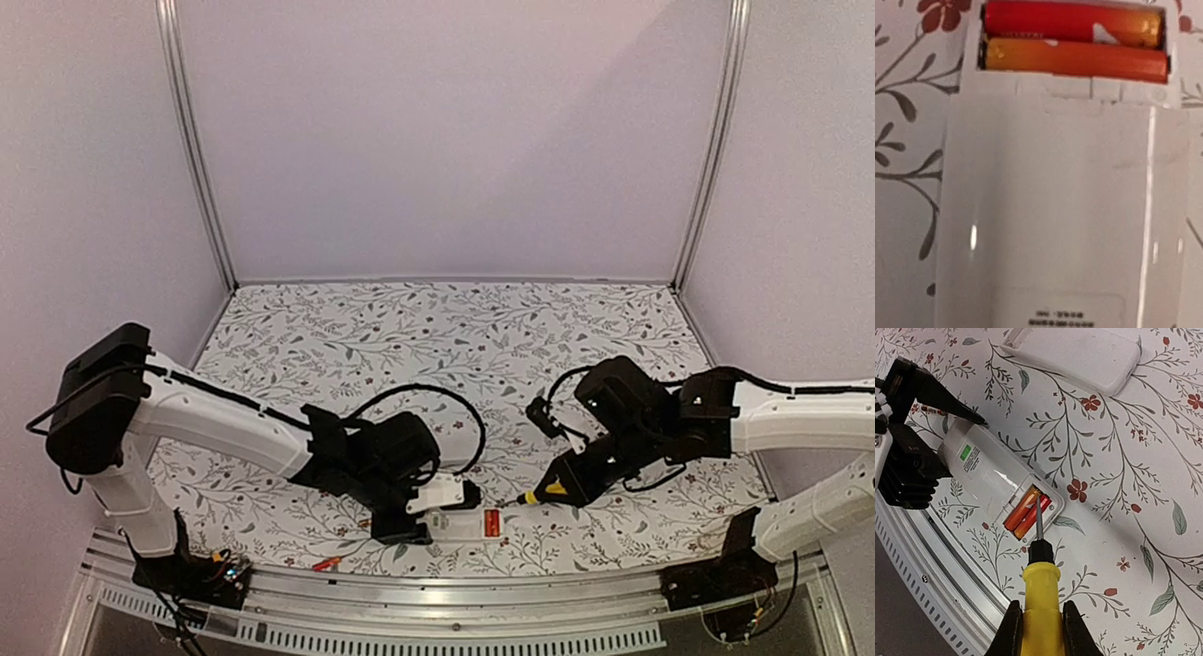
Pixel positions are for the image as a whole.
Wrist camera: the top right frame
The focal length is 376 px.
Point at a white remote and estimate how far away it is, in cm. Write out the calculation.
Location: (1058, 293)
Endpoints: (938, 224), (1182, 239)
Size in the image = sqrt((1182 - 938)**2 + (239 - 224)**2) = 244 px
Actual size ~ 5.3 cm
Distance = focal length * actual size / size in the image = 376 * 5.3 / 244 = 8.2 cm
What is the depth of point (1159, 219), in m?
0.079
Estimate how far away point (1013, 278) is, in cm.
7.7
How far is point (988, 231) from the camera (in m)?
0.077
